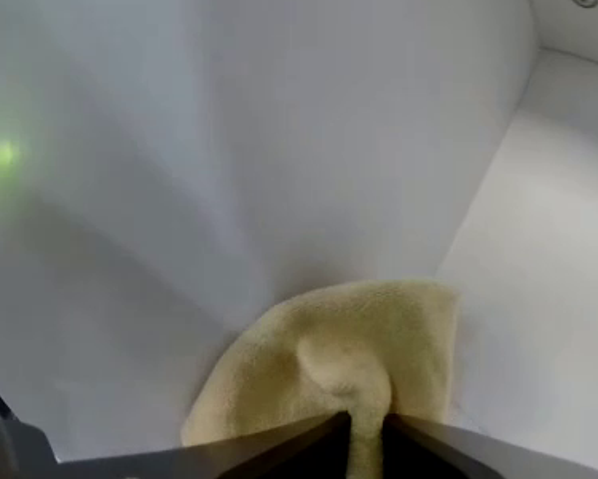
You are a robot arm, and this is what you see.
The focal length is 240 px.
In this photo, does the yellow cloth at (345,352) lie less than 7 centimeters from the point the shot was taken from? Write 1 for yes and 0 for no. 0
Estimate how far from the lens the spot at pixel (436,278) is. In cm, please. 17.1
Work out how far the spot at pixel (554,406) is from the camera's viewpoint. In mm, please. 75
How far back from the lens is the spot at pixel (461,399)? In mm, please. 135
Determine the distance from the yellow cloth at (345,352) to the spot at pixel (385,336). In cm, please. 1.9
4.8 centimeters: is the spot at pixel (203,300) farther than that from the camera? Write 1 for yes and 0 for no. 1
